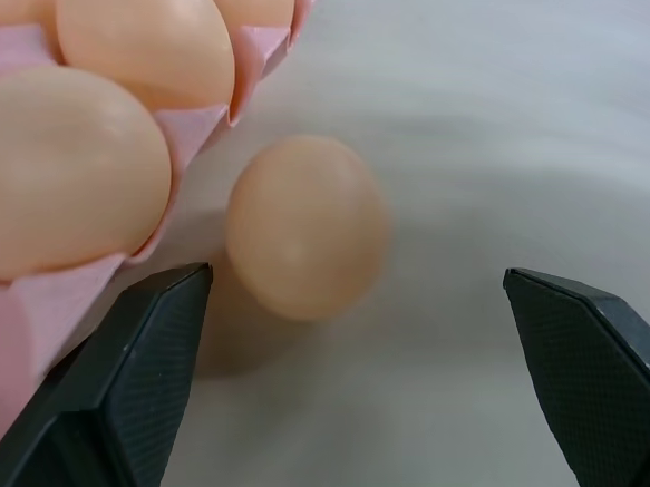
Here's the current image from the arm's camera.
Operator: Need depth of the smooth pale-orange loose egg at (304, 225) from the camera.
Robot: 92mm
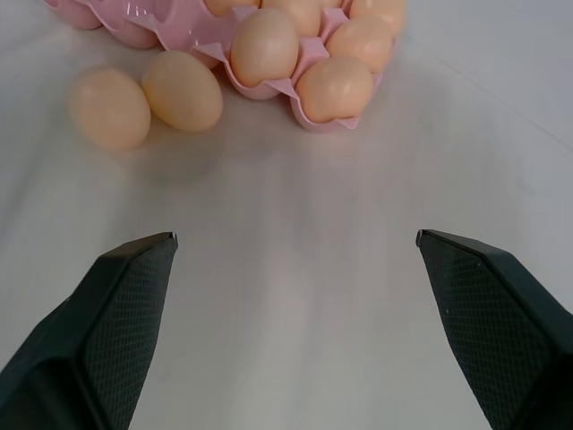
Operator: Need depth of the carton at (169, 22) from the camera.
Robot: 202mm
